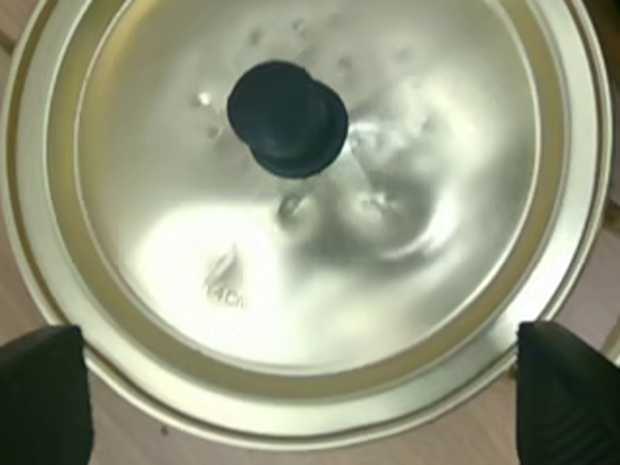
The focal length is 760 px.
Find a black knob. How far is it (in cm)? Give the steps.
Location: (288, 119)
Edge pixels: (252, 154), (322, 84)
Span in the image = √((322 - 252)² + (154 - 84)²) = 99 px
Real span ≈ 2.4 cm
Depth = focal length × real span / span in the image = 760 × 2.4 / 99 = 18.4 cm
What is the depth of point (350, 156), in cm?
20.2
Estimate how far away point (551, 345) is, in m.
0.102
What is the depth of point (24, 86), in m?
0.218
